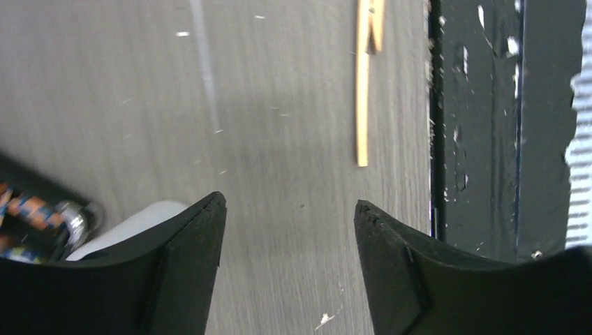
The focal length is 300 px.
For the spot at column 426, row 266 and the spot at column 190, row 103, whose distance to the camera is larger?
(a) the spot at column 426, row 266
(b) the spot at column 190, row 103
b
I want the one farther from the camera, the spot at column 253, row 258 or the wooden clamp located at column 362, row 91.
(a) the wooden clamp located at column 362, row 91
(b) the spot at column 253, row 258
b
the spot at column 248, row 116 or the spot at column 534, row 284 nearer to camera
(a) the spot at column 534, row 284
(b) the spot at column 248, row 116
a
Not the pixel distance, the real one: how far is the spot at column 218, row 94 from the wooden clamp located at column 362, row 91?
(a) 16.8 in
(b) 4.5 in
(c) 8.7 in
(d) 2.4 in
b
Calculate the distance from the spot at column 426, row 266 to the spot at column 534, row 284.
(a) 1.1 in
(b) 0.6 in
a
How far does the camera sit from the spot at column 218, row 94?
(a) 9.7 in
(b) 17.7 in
a
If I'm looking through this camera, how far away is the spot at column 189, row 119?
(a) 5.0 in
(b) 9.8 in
b
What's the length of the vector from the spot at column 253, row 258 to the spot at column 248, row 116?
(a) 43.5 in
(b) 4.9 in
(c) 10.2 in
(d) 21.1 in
b
